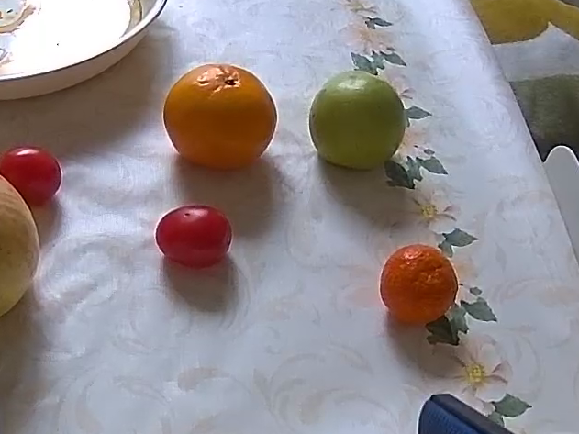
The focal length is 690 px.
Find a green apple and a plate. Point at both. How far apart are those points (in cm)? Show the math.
Green apple: pixel (358, 115), depth: about 34.0 cm
Plate: pixel (21, 11), depth: about 44.5 cm
Gap across the image: about 22.4 cm
Depth gap = 44.5 - 34.0 = 10.5 cm
Total distance = sqrt(gap across the image^2 + depth gap^2) = sqrt(22.4^2 + 10.5^2) = 24.7 cm
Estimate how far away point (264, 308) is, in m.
0.308
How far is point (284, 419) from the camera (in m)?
0.275
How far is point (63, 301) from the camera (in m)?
0.308
